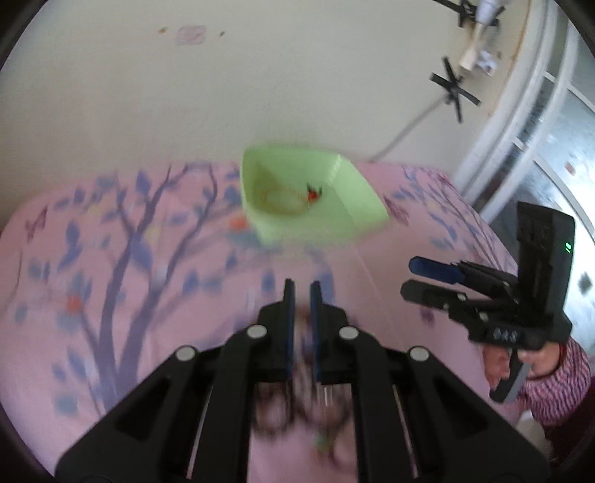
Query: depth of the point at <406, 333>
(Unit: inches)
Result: 8.6 inches.
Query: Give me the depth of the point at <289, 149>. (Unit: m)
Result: 0.335 meters.
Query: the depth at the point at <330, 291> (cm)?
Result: 23.7 centimeters.
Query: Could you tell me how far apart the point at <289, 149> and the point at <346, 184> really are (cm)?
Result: 10.4 centimeters.
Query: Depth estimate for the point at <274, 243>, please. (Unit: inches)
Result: 10.1 inches.
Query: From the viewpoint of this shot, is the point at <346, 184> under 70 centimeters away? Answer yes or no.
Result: Yes.
